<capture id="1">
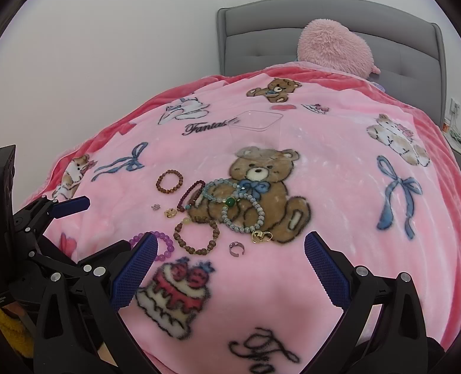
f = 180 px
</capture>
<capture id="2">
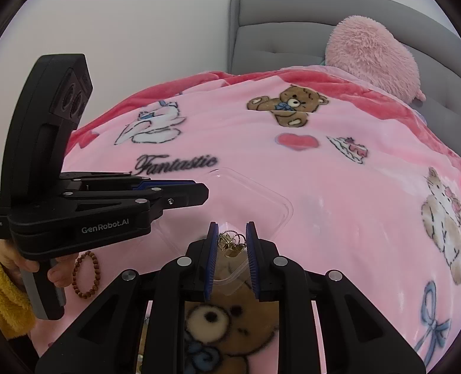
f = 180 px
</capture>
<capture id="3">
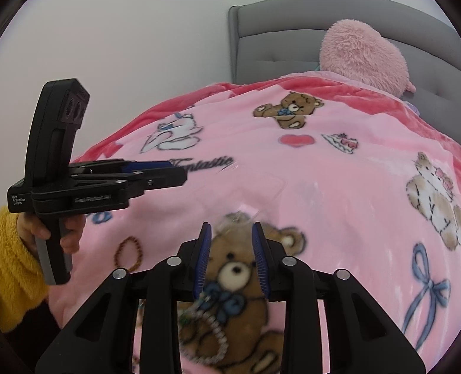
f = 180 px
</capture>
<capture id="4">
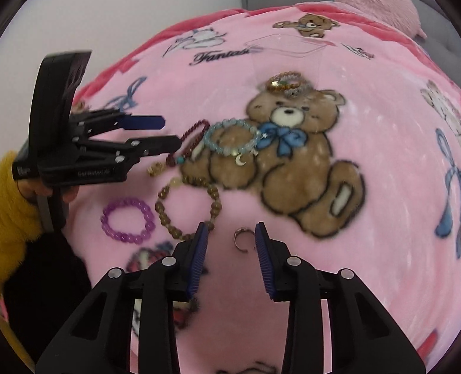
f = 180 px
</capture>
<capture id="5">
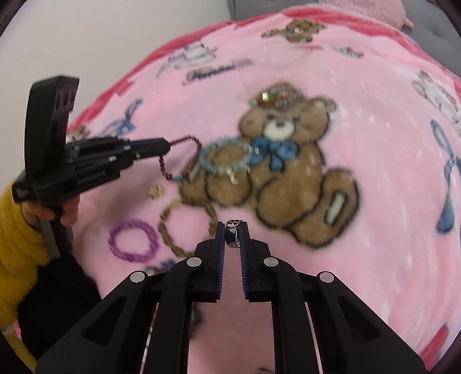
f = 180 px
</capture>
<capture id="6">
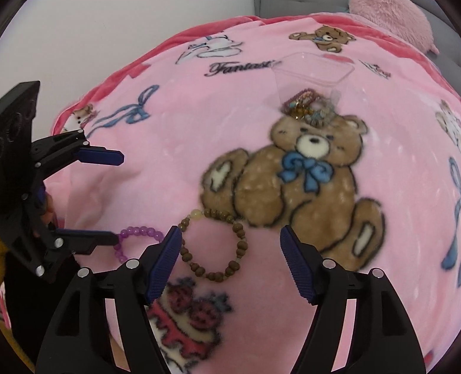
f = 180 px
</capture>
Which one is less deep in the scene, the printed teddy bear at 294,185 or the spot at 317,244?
spot at 317,244

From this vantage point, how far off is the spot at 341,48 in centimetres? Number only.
33.1

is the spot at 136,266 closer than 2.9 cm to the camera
No

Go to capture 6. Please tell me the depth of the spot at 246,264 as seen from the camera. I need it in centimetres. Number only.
14.2

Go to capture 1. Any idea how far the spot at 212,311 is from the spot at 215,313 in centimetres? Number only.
0.4

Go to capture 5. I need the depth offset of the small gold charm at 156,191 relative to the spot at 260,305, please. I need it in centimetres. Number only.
9.1

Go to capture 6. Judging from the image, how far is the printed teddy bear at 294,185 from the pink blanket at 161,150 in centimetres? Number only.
17.7

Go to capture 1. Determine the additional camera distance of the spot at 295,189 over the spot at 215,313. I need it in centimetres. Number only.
11.5

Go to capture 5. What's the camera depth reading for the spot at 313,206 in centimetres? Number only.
15.0

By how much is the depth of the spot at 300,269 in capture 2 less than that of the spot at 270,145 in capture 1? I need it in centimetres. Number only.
32.7

